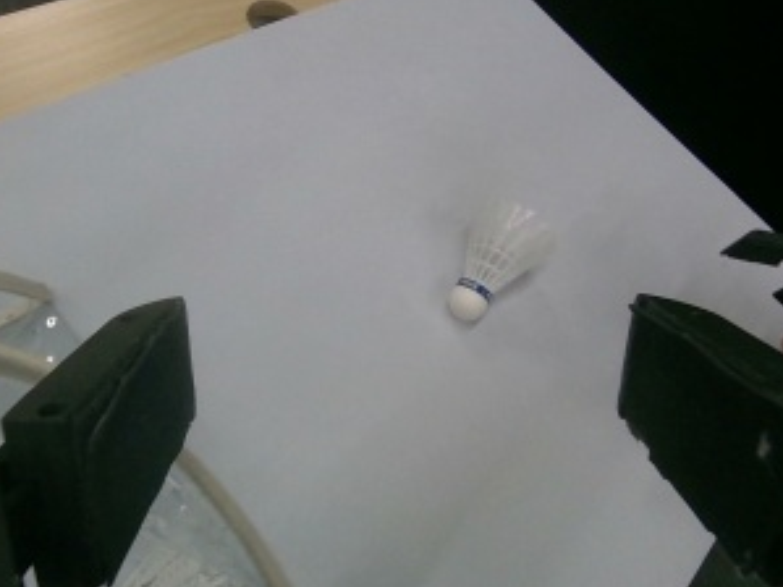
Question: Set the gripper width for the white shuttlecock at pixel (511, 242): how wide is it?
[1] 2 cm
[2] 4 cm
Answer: 2

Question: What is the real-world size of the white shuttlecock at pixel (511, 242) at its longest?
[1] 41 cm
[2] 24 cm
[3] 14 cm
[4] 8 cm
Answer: 4

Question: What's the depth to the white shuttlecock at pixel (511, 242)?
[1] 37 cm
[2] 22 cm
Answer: 1

